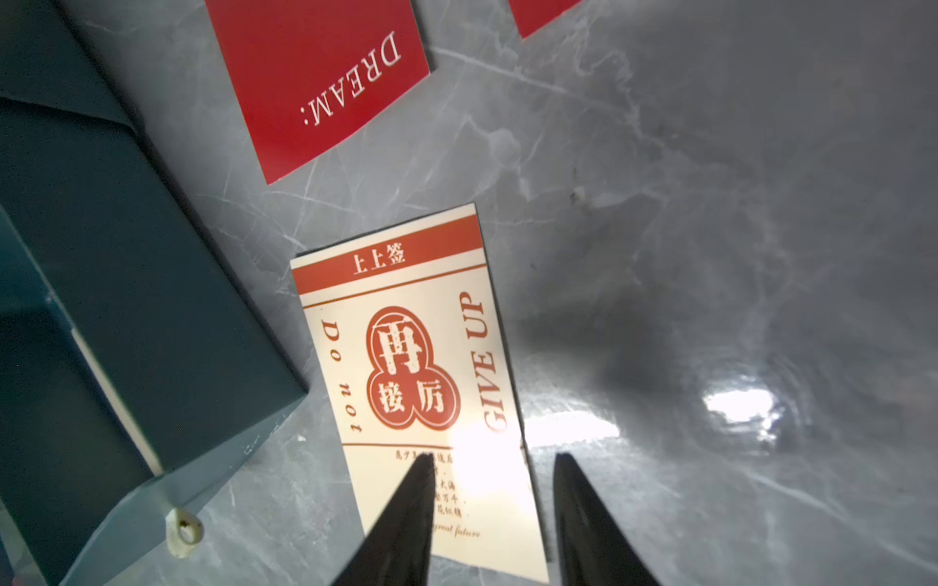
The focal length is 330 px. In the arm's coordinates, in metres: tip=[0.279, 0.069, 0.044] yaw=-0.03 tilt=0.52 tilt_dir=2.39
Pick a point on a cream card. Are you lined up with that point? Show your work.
Cream card: pixel (406, 365)
Where the gripper would land: (517, 415)
Gap right in the picture ≈ -0.051 m
Gap up in the picture ≈ 0.011 m
Picture right, in the arm's axes = (cos(yaw), sin(yaw)) = (cos(-0.03), sin(-0.03)) = (1.000, -0.030)
Picture up, in the arm's axes = (-sin(yaw), cos(yaw)) = (0.030, 1.000)
Move = gap right × picture right + gap up × picture up = -0.051 × (1.000, -0.030) + 0.011 × (0.030, 1.000) = (-0.051, 0.013) m
Goal = tip + move = (0.279, 0.069) + (-0.051, 0.013) = (0.228, 0.082) m
Distance to move = √((-0.051)² + 0.013²) = 0.053 m
Lined up (within 0.02 m)? 0.053 ≥ 0.02, so no
